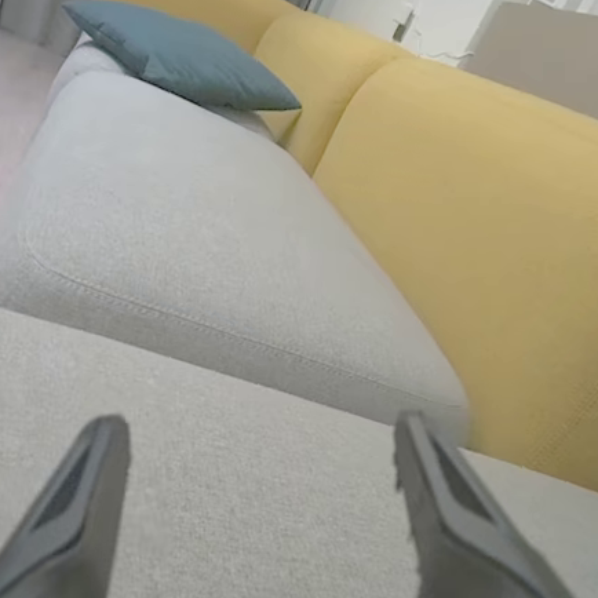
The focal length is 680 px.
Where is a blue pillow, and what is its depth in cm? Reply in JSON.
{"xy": [168, 51], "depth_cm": 158.4}
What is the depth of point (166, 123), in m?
1.190
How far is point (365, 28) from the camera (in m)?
2.574
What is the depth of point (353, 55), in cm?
168.6
